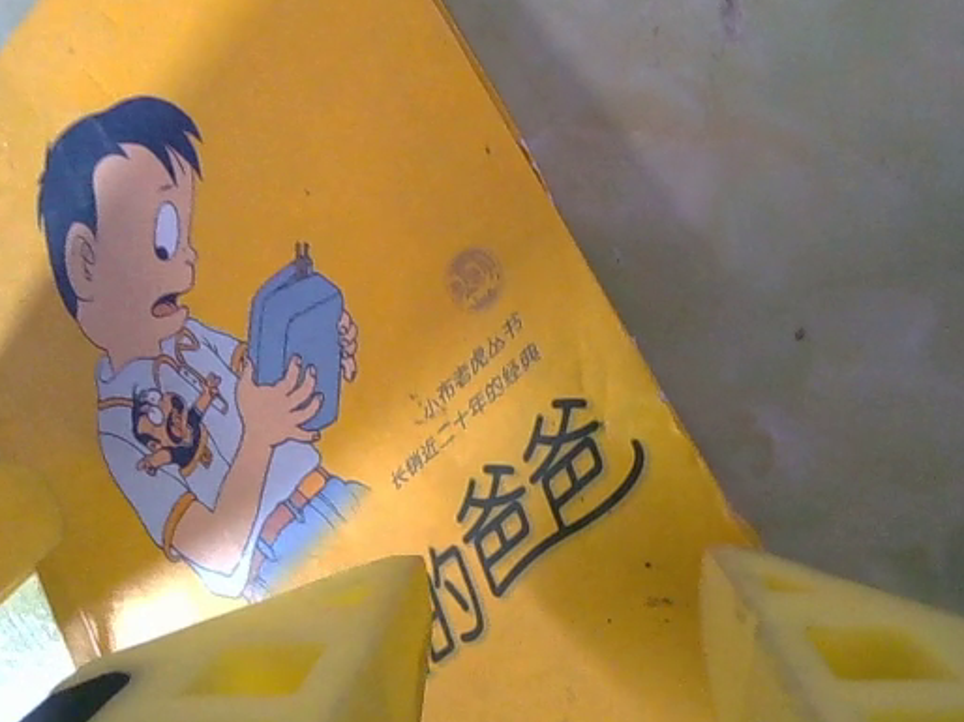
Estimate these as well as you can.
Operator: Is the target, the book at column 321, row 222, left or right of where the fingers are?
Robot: Left
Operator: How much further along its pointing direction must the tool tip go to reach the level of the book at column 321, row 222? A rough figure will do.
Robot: About 0.05 m
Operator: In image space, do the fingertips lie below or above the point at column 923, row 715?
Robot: Above
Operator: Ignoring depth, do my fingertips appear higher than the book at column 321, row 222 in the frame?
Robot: No
